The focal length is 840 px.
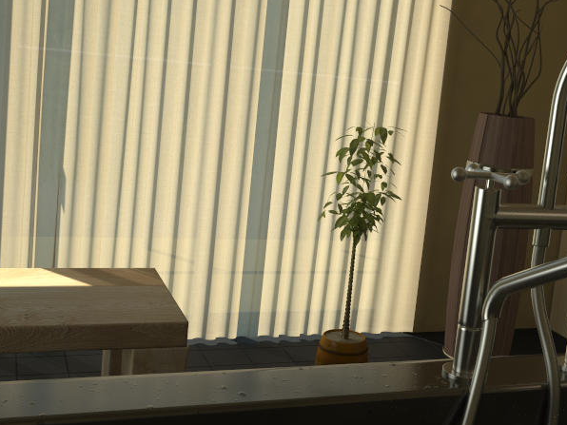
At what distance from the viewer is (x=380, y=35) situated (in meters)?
3.14

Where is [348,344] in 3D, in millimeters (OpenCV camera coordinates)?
(200, 403, 2586)

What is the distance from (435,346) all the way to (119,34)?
1693 millimetres

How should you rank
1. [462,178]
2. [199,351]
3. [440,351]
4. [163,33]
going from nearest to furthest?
[462,178] < [163,33] < [199,351] < [440,351]

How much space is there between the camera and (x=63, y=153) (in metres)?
2.90

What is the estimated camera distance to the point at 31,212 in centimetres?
290

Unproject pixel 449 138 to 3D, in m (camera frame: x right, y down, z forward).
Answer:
(0.67, -0.30, 3.38)

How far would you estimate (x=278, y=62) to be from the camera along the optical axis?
9.99 feet

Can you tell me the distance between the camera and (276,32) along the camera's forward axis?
3038 mm

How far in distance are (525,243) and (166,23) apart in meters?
1.42

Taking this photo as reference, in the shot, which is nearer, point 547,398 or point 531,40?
point 547,398

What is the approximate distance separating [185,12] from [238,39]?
205 millimetres

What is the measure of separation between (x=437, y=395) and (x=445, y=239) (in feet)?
8.47

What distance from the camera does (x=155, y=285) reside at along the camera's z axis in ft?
8.12

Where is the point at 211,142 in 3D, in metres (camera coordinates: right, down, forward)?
(-0.25, -0.25, 3.04)

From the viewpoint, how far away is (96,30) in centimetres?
285

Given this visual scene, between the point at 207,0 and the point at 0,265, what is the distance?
44.5 inches

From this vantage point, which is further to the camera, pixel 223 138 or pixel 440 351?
pixel 440 351

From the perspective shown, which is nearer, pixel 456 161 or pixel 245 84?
pixel 245 84

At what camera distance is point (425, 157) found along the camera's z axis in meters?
3.32

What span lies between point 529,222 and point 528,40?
73.5 inches

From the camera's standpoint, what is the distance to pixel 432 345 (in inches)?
133

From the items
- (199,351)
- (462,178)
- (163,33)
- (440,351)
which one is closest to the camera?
(462,178)
